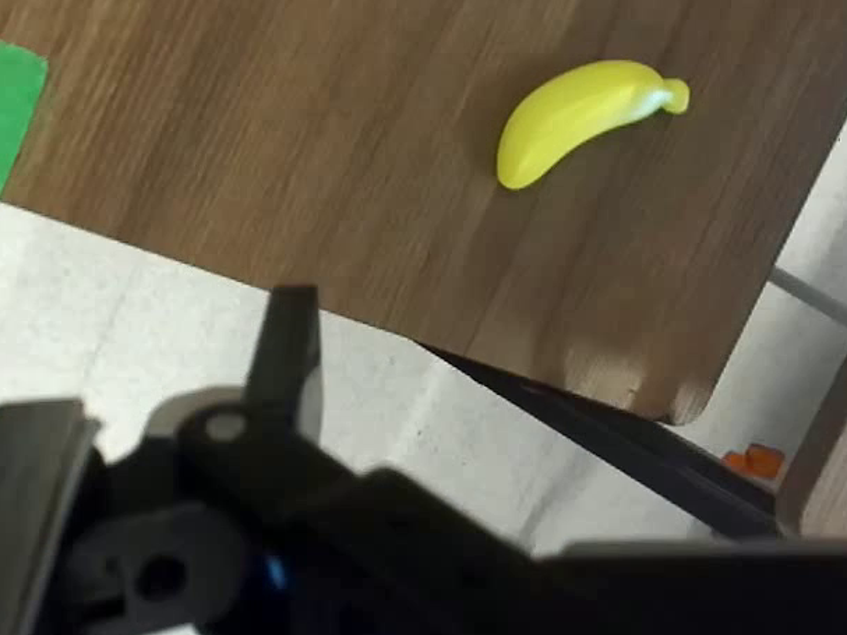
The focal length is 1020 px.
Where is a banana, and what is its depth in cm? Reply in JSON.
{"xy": [581, 119], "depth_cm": 47.4}
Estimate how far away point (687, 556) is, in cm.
9.8
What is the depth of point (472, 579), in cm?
8.5
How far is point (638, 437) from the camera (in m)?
0.81
